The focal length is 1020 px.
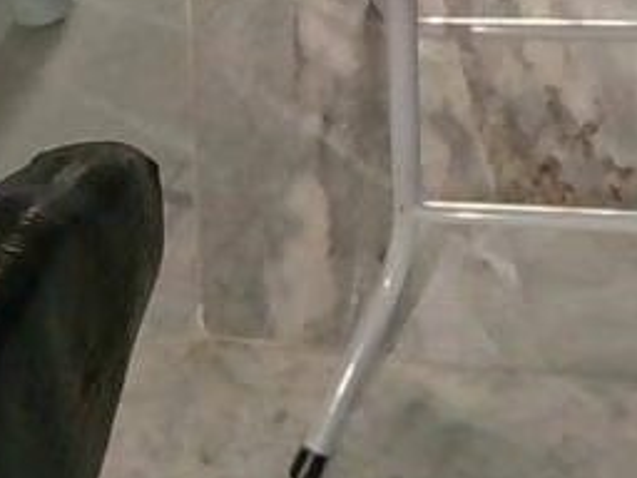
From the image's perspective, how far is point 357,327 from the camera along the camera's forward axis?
0.977m

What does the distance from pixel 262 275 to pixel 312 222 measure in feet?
0.244

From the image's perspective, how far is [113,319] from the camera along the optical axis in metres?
0.092

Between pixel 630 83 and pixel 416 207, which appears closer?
pixel 416 207

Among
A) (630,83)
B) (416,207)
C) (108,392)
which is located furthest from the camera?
(630,83)

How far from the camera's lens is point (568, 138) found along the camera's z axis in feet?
3.335

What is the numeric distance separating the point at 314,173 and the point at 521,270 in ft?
0.820

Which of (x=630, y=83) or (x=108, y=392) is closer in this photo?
(x=108, y=392)

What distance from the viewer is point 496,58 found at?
1086 millimetres

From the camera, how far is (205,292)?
1035 millimetres

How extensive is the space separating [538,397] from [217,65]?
21.65 inches

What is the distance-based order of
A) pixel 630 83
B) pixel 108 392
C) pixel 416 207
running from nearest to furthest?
pixel 108 392
pixel 416 207
pixel 630 83

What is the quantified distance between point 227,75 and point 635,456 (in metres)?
0.621

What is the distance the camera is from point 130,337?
4.00 inches

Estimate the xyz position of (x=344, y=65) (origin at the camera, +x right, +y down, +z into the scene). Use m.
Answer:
(0.030, -0.198, 1.154)

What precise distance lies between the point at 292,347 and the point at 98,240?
0.902 meters

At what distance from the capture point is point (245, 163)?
1.108 metres

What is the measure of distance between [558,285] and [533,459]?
6.62 inches

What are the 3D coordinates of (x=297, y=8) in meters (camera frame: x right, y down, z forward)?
(-0.026, -0.279, 1.218)

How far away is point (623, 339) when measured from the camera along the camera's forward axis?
0.913m

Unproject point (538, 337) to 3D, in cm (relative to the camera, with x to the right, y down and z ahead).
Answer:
(20.3, 9.1, 92.9)

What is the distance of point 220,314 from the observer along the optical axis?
1.018 m
